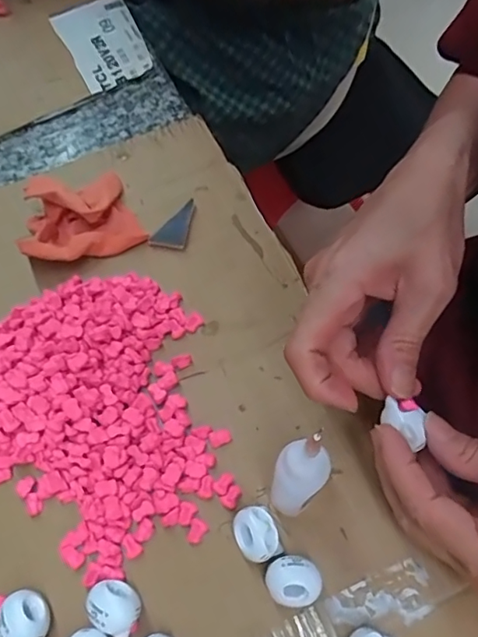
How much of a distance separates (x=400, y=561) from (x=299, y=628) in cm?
6.0

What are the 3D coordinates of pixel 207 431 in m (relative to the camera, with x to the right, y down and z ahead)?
(-0.017, 0.062, 0.283)

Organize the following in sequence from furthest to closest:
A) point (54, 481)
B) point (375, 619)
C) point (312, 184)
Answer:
point (312, 184), point (54, 481), point (375, 619)

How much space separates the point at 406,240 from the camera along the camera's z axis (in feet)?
0.789

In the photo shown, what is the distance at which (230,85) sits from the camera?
0.584 meters

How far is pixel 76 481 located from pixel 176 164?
0.228m

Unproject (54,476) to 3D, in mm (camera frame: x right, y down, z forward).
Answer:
(-96, 83, 269)

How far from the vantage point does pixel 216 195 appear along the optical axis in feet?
1.218

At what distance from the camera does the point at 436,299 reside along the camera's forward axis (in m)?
0.240

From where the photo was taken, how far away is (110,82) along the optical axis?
0.449m

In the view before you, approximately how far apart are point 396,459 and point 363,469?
0.158 ft

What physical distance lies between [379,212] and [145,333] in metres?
0.145

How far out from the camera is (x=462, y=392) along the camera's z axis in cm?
38.1

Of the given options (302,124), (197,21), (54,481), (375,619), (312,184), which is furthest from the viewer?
(312,184)

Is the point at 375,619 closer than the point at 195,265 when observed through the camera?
Yes

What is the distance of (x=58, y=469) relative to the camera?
0.270 m

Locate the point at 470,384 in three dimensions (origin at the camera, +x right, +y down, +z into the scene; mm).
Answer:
(168, 48, 374)

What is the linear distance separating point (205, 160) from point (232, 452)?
0.212 m

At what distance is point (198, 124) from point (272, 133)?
9.65 inches

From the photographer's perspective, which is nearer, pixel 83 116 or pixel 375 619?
pixel 375 619

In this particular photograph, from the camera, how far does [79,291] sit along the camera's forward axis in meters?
0.322

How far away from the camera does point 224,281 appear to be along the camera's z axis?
0.334 meters
